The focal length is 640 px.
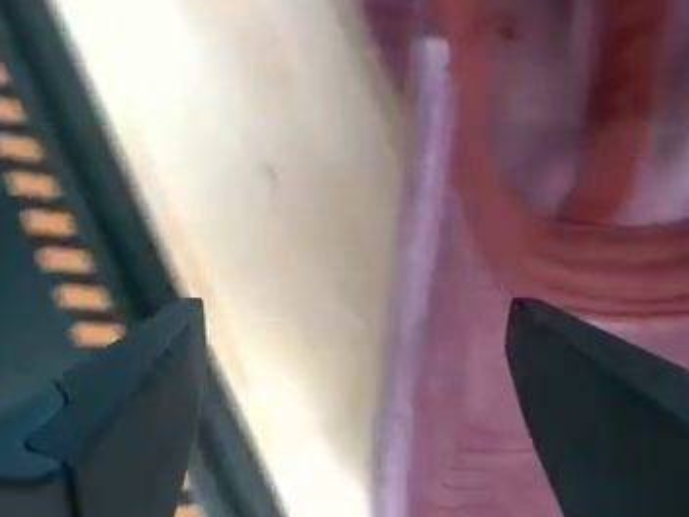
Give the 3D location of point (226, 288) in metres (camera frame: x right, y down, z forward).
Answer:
(-0.033, 0.008, 0.178)

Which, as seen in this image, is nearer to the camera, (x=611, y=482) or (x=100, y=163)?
(x=611, y=482)

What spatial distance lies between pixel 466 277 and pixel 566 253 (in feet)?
0.094

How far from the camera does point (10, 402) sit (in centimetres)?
17.4

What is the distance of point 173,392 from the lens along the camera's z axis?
84 mm

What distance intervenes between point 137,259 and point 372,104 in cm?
7.8

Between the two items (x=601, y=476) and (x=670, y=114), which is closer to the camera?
(x=601, y=476)

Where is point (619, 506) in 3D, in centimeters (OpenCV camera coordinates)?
(3.3, 3.0, 8.0)

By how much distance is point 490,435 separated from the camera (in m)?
0.187

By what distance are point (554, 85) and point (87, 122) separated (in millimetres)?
129

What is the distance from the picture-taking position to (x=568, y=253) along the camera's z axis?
18.0cm

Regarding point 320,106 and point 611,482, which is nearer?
point 611,482

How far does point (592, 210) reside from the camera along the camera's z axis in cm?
18.0

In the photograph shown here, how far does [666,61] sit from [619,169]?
0.030 m

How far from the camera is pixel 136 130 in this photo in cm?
17.1

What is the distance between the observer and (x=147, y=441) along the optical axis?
7.5 cm

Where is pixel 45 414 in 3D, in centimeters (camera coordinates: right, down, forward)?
(-3.1, 1.6, 6.5)

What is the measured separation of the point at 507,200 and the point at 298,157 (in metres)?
0.059

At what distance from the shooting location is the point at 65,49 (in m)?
0.166

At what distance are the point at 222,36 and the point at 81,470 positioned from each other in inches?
5.52

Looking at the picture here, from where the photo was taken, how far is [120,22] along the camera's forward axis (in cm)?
16.8
